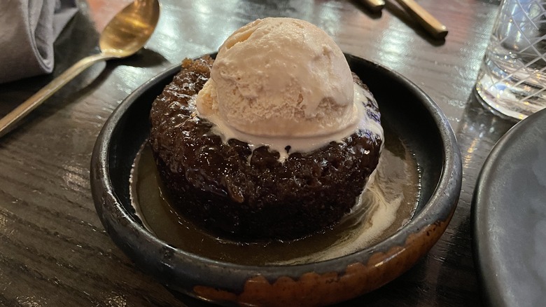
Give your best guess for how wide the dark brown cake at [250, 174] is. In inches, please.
roughly 3.4 in
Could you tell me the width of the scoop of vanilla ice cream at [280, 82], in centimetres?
roughly 5.7 cm
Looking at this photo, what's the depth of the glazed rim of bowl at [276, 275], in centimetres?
Estimated at 17.6 cm.
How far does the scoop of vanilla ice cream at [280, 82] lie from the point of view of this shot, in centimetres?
21.4 cm.
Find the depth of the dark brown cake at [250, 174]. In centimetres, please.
Looks like 21.3 cm.
